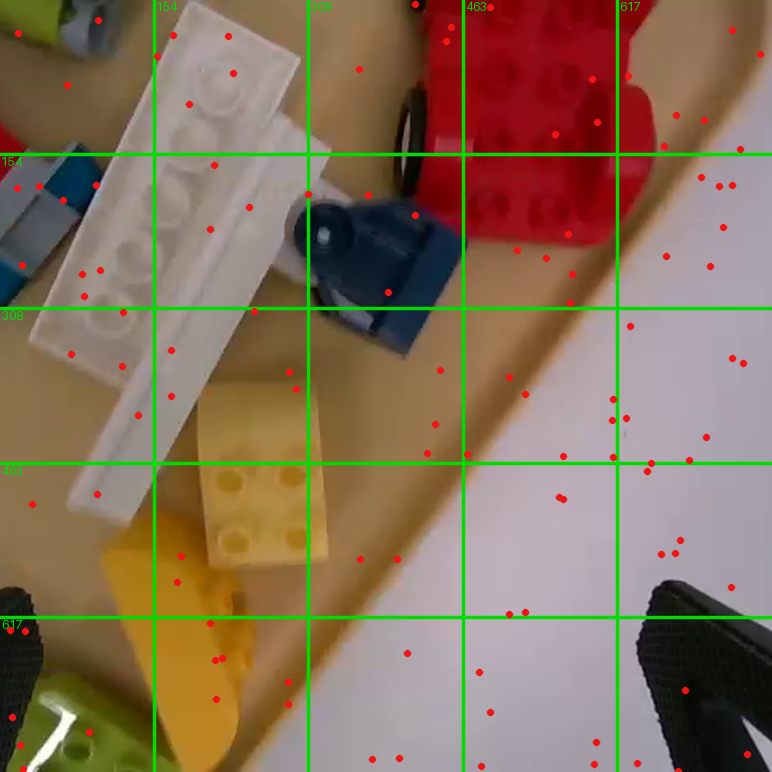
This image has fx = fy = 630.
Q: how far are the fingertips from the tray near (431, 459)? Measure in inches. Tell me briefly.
3.8 inches in a straight line.
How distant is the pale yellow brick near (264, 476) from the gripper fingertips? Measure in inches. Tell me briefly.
It's 2.9 inches.
